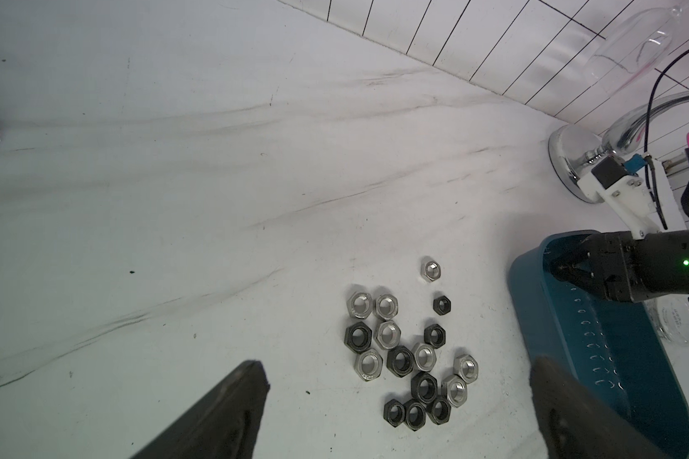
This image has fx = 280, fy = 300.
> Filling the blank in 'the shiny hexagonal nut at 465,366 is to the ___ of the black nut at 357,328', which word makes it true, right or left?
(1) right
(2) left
1
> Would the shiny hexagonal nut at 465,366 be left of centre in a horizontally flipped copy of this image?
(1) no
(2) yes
2
